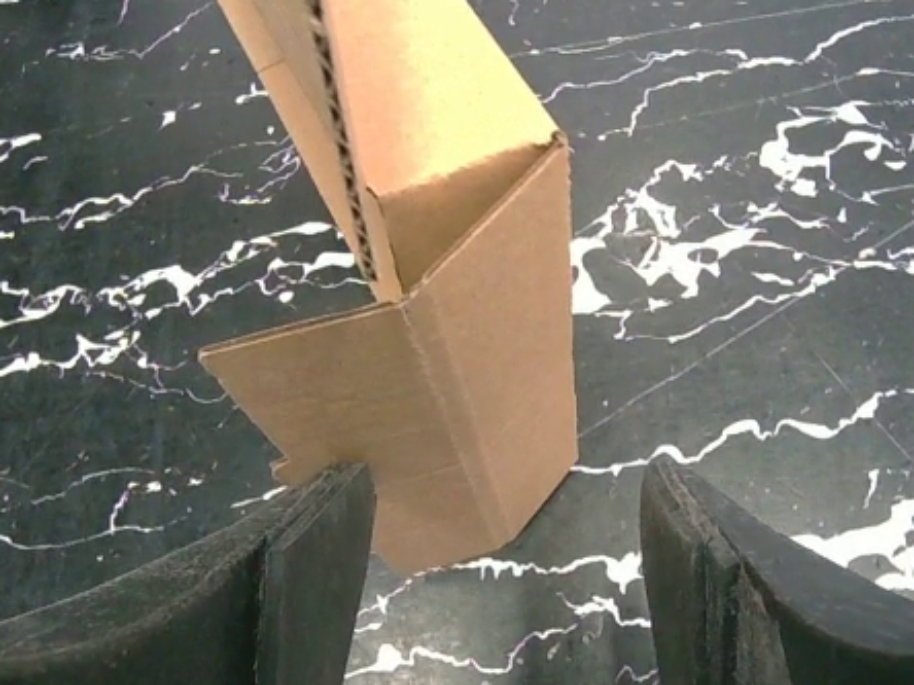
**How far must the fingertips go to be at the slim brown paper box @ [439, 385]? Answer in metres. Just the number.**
0.025

